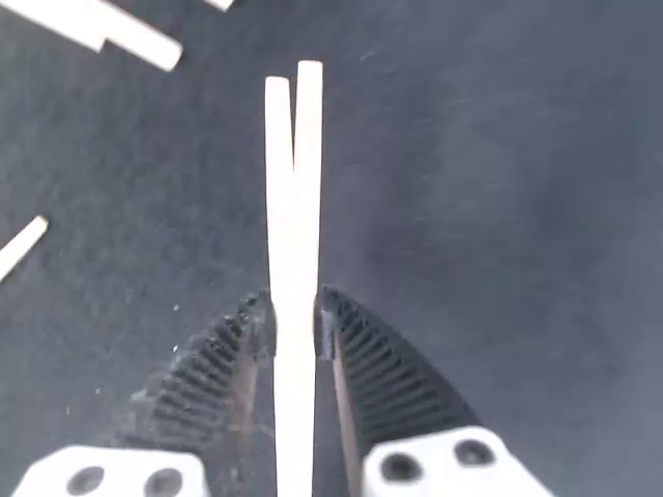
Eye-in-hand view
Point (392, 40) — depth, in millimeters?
160 millimeters.

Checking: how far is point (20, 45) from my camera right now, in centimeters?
14.5 centimeters.

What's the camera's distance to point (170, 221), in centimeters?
16.9 centimeters.

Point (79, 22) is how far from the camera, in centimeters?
14.4 centimeters.

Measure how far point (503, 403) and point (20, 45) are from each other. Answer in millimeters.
234 millimeters.

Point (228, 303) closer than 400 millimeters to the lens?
Yep.

